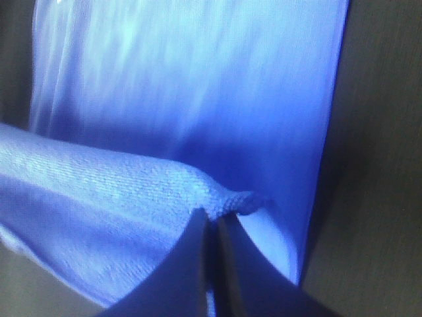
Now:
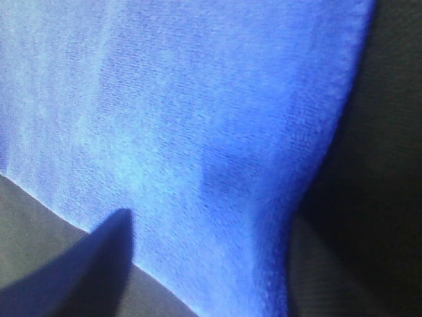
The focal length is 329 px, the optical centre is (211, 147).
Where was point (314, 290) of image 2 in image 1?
on the gripper
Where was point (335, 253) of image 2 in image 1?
on the gripper
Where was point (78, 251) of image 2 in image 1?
on the gripper
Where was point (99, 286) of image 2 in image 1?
on the gripper
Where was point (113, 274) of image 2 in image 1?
on the gripper
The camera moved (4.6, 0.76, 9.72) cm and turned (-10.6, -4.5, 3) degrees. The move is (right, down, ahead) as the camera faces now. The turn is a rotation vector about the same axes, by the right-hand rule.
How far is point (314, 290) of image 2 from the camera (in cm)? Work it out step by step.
Same point in image 1: it moves with the camera, so can't triangulate
Depth by eye ≈ 9.7 cm
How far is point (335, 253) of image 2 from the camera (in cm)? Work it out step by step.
Same point in image 1: it moves with the camera, so can't triangulate
Depth by eye ≈ 8.6 cm
